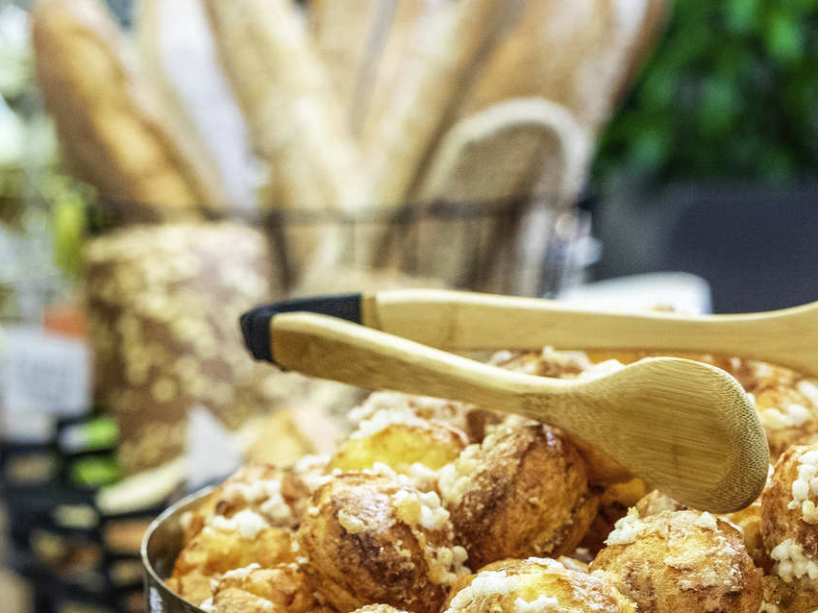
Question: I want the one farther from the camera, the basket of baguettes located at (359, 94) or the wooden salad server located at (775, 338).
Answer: basket of baguettes

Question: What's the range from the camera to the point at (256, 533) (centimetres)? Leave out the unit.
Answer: 81

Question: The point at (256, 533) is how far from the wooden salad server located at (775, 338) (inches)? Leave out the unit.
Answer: 6

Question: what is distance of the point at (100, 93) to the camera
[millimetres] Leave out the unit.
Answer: 1456

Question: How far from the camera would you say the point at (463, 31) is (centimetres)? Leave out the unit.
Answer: 147

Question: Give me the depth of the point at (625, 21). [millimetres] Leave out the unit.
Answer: 1516

